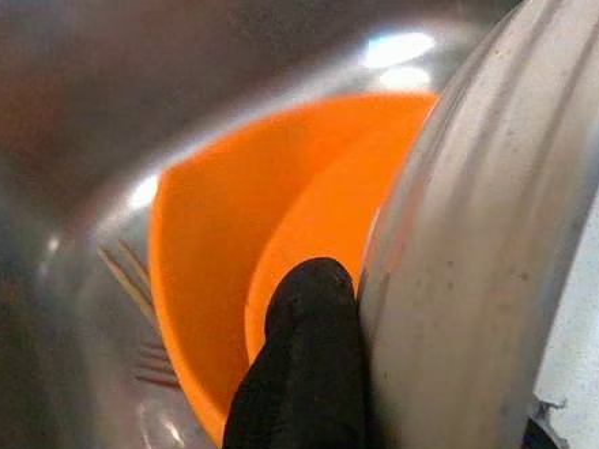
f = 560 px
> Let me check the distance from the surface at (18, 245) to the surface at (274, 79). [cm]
That's roughly 16.1 centimetres.
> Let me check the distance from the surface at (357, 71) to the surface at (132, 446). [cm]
That's roughly 23.1 centimetres.
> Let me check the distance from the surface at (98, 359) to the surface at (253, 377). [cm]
That's roughly 21.2 centimetres.
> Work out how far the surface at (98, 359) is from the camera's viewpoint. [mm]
Looks like 257 millimetres.
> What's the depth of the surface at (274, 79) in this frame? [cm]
About 31.9 centimetres from the camera.
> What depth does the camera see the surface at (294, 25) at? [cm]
Looks like 31.3 centimetres.
